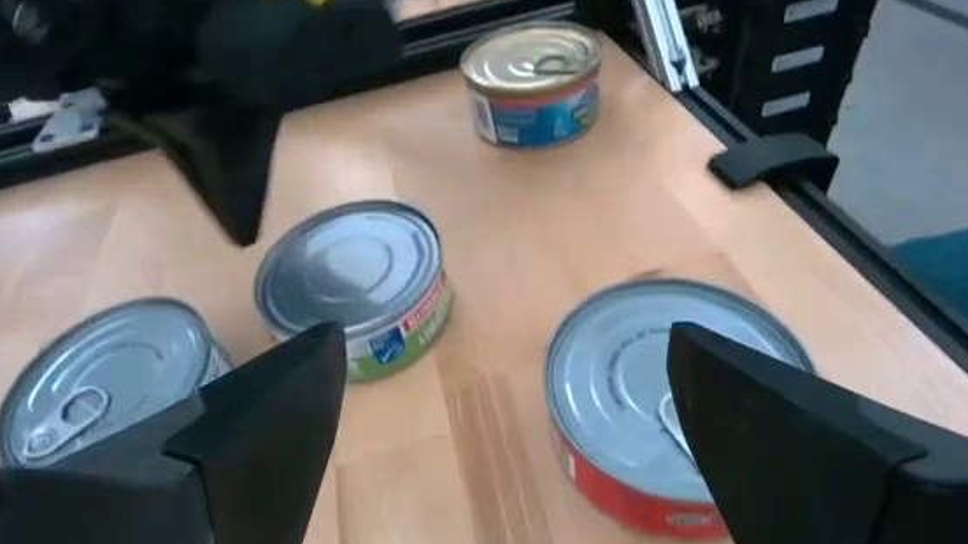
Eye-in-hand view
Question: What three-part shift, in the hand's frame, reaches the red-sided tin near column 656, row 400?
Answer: Move 57mm to the right, 52mm down and 61mm forward.

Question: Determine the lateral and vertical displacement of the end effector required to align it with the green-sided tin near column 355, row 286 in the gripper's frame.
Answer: The in-plane displacement from the gripper axis to the green-sided tin near column 355, row 286 amounts to 53mm to the left and 42mm down.

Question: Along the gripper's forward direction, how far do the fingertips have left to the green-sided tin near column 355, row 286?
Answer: Roughly 132mm.

